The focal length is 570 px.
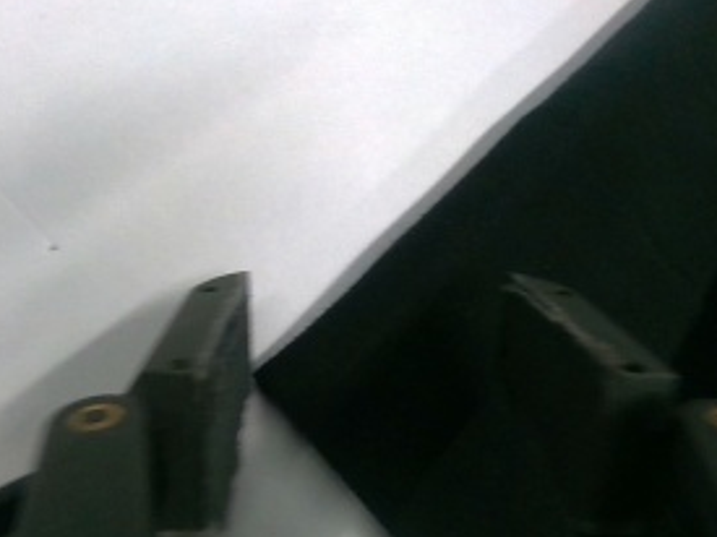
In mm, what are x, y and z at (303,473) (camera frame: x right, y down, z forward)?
(-10, 39, 105)

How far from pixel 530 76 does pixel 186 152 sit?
0.10 m

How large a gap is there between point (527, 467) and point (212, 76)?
10.7 centimetres

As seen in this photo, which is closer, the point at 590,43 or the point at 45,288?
the point at 45,288

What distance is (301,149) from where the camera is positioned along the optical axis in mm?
132

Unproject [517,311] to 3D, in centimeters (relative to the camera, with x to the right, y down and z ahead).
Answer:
(2.6, 0.7, 9.4)

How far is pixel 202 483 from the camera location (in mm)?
67

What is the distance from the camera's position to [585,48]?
17.7 cm

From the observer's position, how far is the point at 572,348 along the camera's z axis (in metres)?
0.08

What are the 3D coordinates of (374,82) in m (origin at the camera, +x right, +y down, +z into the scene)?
(0.004, -0.047, 0.146)

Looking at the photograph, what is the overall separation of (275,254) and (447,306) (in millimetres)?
38

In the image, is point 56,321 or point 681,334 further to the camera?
point 681,334

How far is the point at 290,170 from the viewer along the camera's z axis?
0.13 m

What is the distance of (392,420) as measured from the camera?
0.11 meters

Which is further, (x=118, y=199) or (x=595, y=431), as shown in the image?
(x=118, y=199)

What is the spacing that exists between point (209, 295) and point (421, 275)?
0.142 ft

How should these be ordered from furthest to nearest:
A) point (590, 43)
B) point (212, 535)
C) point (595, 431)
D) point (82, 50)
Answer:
point (590, 43) → point (82, 50) → point (212, 535) → point (595, 431)

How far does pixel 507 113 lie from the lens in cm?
15.7

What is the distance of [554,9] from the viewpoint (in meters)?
0.18

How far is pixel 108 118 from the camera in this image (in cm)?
11.9

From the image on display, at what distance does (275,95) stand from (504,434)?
91 millimetres

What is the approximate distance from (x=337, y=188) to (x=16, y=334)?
7.2 centimetres

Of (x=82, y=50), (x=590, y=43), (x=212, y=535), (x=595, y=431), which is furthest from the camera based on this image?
(x=590, y=43)
